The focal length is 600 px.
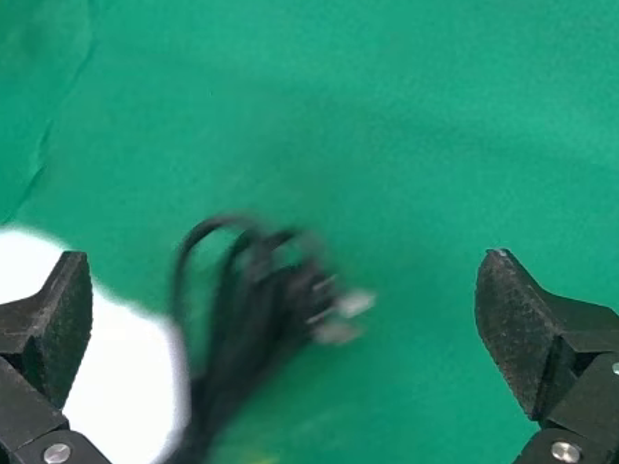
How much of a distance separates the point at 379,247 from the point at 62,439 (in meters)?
0.21

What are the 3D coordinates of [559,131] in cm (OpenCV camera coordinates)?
(11.4, -4.6, 29.0)

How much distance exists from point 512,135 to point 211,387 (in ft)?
0.60

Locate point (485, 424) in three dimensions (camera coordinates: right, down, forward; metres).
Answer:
(0.076, 0.085, 0.271)

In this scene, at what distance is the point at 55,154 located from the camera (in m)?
0.29

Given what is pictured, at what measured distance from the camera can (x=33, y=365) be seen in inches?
4.32

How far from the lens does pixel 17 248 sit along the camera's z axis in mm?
282

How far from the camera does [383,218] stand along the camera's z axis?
281 millimetres

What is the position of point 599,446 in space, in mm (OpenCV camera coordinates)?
(40, 30, 88)

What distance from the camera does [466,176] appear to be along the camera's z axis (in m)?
0.28

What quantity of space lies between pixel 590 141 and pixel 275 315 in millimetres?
166

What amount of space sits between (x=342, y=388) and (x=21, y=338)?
185 millimetres

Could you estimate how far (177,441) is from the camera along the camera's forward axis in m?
0.27

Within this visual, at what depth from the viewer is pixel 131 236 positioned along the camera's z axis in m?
0.28

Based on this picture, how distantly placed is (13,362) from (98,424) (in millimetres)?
187

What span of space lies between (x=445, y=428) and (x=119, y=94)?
0.720 feet

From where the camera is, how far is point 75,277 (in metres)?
0.14

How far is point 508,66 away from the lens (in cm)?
29.3
